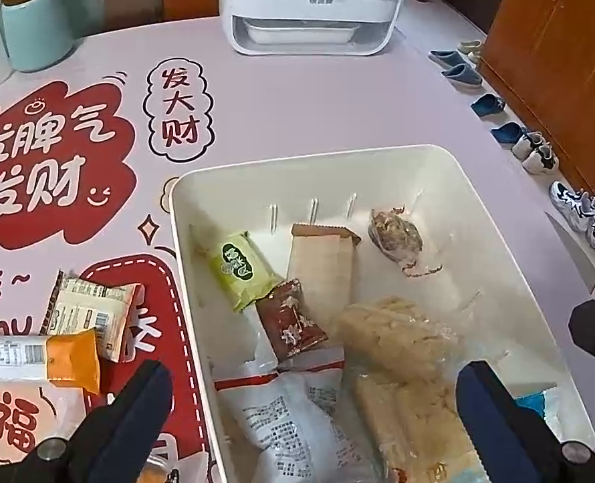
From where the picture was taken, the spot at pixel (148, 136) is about 44 cm away.
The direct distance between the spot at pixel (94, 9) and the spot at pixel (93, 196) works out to 45 cm.
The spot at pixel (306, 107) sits 50 cm from the camera.
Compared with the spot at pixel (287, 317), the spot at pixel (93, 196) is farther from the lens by 9 cm.
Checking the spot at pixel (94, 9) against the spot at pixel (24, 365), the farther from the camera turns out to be the spot at pixel (94, 9).
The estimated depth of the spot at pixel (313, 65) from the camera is 55 cm.
